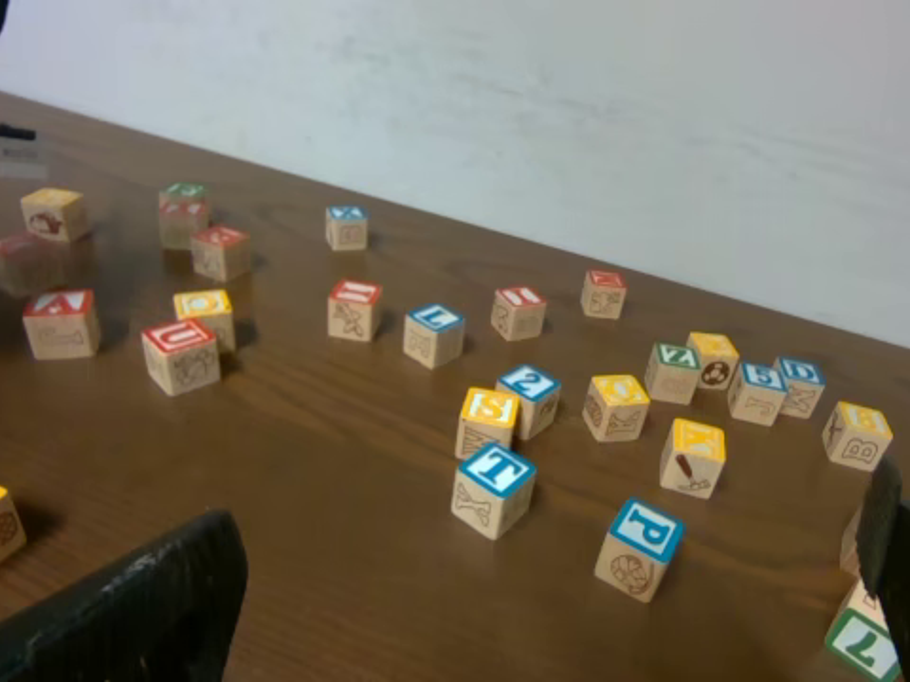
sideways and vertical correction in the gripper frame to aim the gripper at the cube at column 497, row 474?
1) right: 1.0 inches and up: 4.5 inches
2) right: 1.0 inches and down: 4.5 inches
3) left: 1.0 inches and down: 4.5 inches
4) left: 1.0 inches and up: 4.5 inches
3) left: 1.0 inches and down: 4.5 inches
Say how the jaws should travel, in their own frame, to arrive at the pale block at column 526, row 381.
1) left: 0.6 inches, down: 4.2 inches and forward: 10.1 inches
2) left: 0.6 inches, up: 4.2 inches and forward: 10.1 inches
1) left: 0.6 inches, down: 4.2 inches and forward: 10.1 inches
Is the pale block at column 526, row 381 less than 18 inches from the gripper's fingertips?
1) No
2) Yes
2) Yes
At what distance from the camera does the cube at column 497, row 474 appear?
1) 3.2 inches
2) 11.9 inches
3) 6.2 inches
2) 11.9 inches
